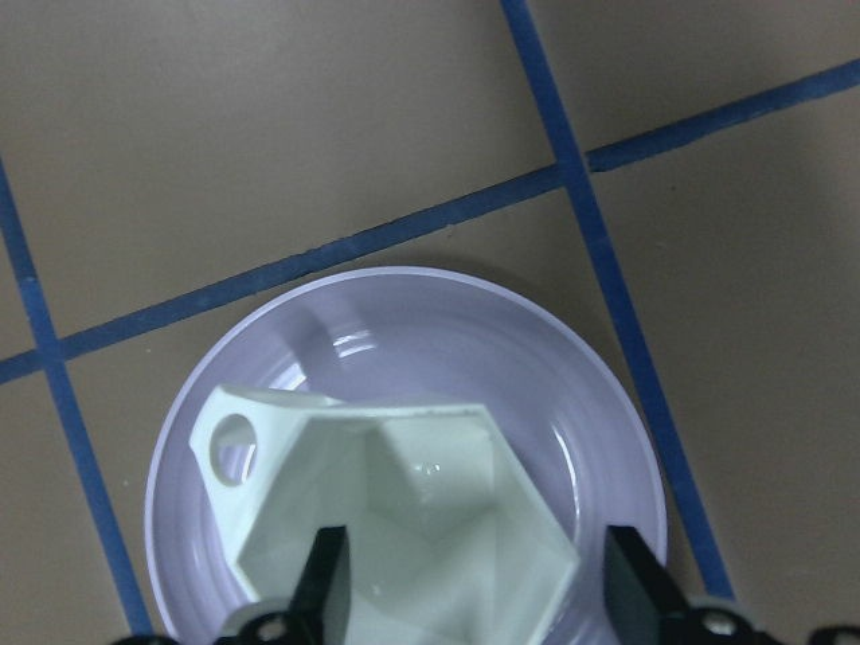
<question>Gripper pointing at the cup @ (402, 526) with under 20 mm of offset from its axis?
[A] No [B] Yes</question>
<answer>A</answer>
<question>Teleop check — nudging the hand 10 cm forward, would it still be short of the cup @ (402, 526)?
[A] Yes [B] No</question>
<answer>B</answer>
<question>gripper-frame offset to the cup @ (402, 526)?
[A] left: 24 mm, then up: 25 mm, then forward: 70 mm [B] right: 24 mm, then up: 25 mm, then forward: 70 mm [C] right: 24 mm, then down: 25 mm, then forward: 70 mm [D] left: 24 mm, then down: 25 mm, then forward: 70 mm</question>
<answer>D</answer>
